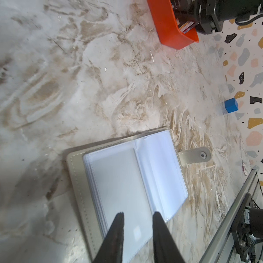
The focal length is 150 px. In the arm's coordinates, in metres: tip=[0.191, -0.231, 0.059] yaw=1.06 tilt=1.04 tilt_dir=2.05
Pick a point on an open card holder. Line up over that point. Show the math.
Open card holder: pixel (130, 173)
Spot straight below the gripper: (97, 216)
Gap right in the image ≈ 0.031 m
Gap up in the image ≈ 0.035 m
Image right, in the arm's axes = (cos(yaw), sin(yaw)) = (cos(1.06), sin(1.06)) = (0.489, 0.872)
Image up, in the arm's axes = (-sin(yaw), cos(yaw)) = (-0.872, 0.489)
Move = gap right * image right + gap up * image up = 0.031 * (0.489, 0.872) + 0.035 * (-0.872, 0.489) = (-0.015, 0.044) m
Target = tip + move = (0.191, -0.231) + (-0.015, 0.044) = (0.176, -0.187) m
Length of the move = sqrt((-0.015)^2 + 0.044^2) = 0.046 m
Already lined up (within 0.02 m)? 0.046 >= 0.02, so no
